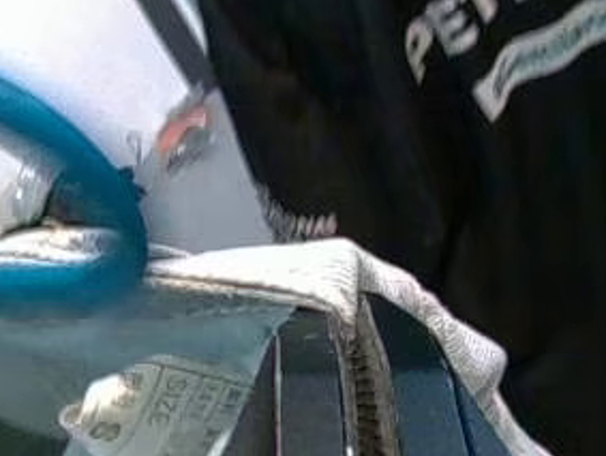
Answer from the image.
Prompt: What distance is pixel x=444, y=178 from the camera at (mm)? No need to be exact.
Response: ~547 mm

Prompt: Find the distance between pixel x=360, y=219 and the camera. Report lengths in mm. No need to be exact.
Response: ~551 mm

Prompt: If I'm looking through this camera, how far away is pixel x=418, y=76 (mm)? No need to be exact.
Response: ~520 mm

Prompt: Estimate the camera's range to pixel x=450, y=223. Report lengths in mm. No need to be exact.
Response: ~559 mm

